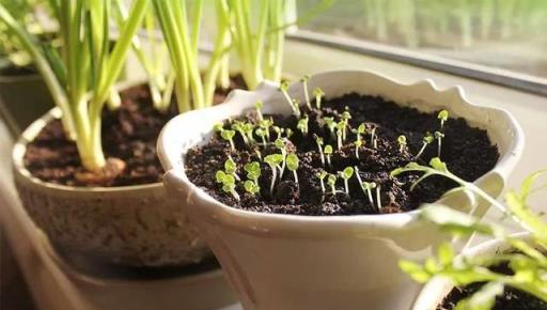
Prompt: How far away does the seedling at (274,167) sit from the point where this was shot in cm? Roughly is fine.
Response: The depth is 52 centimeters.

